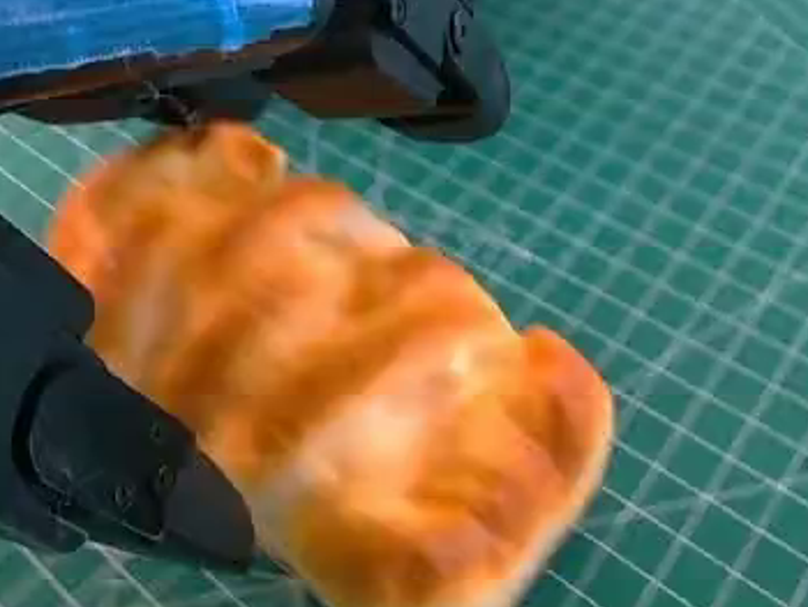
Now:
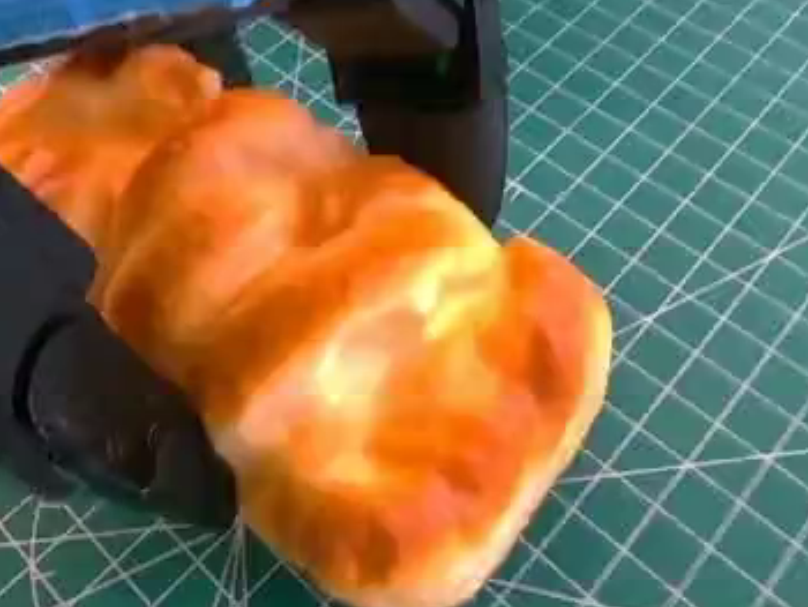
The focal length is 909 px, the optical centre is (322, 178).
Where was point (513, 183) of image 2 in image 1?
[527, 253]
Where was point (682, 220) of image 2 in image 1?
[678, 272]
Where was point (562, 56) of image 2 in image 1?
[552, 128]
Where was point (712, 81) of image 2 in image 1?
[691, 141]
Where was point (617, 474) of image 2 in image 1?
[641, 510]
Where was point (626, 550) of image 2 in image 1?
[658, 581]
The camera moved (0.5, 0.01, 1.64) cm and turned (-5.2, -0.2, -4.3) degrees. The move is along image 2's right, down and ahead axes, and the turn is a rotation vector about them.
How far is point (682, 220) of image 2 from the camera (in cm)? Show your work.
Match in image 1: (678, 272)
Lens distortion: small
Corrected for the turn = (678, 272) rotated by (5.2, 0.2, 4.3) degrees = (674, 216)
Shift in x = 674 - 682 = -8 px, too small to triangulate
Depth by eye: about 18.0 cm
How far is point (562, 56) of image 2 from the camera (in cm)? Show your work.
Match in image 1: (552, 128)
Lens distortion: small
Corrected for the turn = (552, 128) rotated by (5.2, 0.2, 4.3) degrees = (564, 62)
Shift in y = 62 - 56 = 6 px, too small to triangulate
Depth by eye: about 21.1 cm
